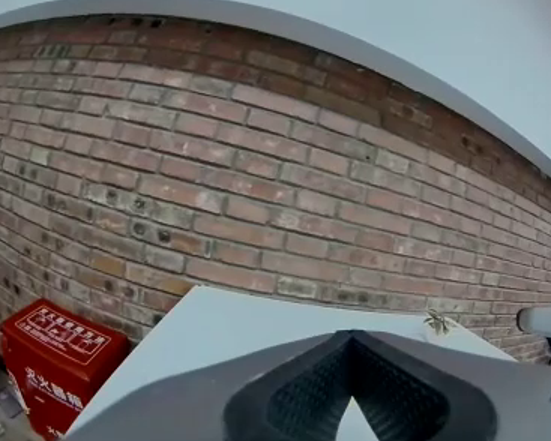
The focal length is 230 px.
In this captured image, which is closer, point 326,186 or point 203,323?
point 203,323

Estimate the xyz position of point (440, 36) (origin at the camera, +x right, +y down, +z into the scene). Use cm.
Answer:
(41.8, -52.5, 40.3)

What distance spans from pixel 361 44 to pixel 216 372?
630mm

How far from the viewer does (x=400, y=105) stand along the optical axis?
1.822ft

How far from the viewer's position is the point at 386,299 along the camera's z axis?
593 mm

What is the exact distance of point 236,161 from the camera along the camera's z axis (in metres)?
0.578

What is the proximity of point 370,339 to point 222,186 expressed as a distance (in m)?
0.541

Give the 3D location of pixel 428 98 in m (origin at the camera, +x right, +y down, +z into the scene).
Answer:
(0.462, -0.399, 0.548)

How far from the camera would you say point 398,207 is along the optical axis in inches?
22.68

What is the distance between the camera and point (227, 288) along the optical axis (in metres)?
0.598

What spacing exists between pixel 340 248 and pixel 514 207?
0.752 metres

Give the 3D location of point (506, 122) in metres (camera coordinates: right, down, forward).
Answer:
(0.671, -0.308, 0.413)

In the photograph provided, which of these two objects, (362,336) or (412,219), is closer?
(362,336)

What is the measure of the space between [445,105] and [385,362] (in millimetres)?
815

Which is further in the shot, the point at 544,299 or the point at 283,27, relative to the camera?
the point at 544,299

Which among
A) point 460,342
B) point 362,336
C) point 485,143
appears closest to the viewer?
point 362,336

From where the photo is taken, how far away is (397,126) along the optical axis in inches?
22.06

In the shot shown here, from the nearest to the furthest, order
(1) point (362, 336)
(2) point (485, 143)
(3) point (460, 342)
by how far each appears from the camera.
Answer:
1. (1) point (362, 336)
2. (3) point (460, 342)
3. (2) point (485, 143)

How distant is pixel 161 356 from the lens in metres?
0.310

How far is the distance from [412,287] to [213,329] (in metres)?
0.556

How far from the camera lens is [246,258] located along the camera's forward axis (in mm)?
593

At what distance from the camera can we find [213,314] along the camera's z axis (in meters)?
0.468

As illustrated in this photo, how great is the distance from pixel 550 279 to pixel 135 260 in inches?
67.67
